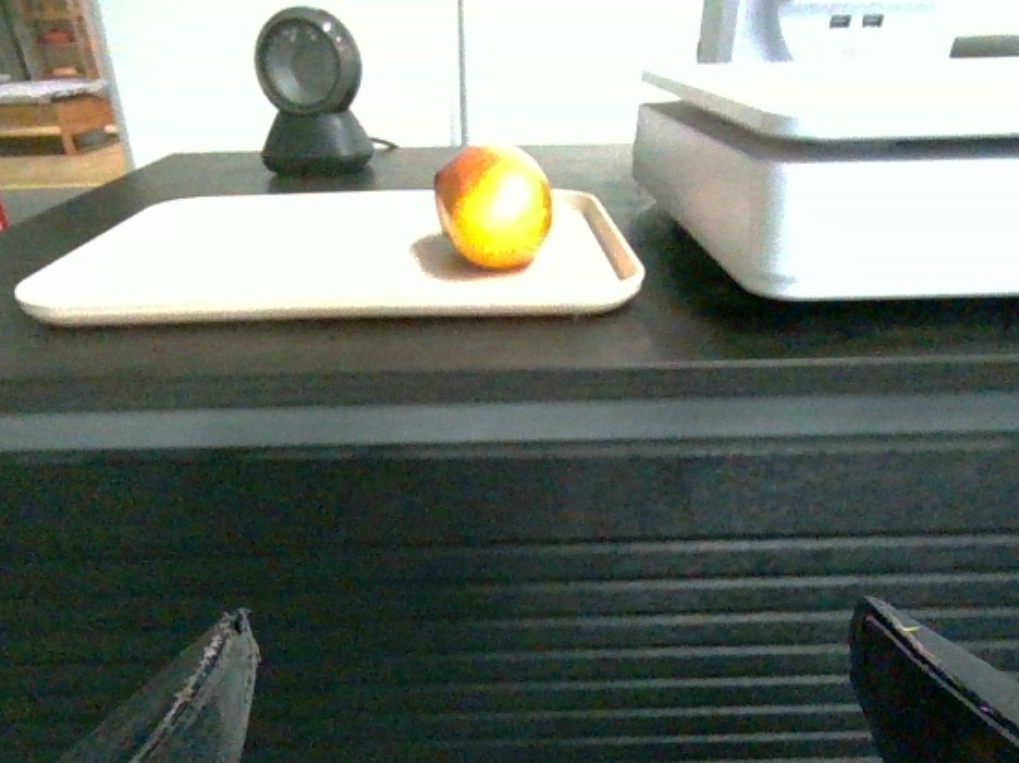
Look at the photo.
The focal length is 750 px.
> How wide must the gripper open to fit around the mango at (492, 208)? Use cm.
6.0 centimeters
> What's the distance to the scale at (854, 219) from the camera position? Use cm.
29.0 centimeters
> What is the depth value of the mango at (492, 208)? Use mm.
370 millimeters
